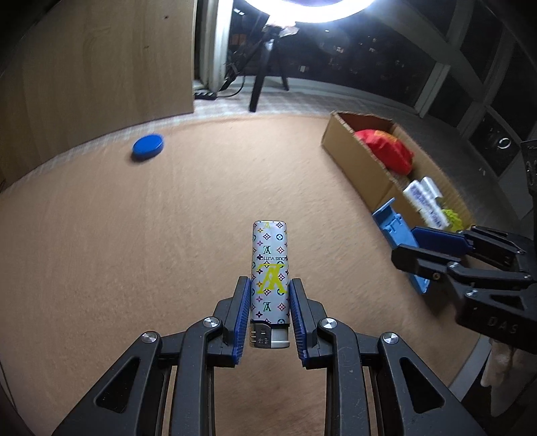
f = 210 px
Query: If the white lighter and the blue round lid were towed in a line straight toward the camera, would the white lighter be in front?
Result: Yes.
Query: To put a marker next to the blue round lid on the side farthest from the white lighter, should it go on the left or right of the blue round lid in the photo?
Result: Left.
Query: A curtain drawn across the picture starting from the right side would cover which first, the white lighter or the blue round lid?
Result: The white lighter.
